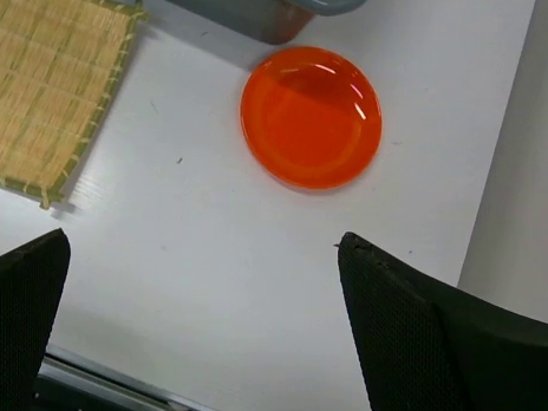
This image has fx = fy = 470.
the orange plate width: 15.1 centimeters
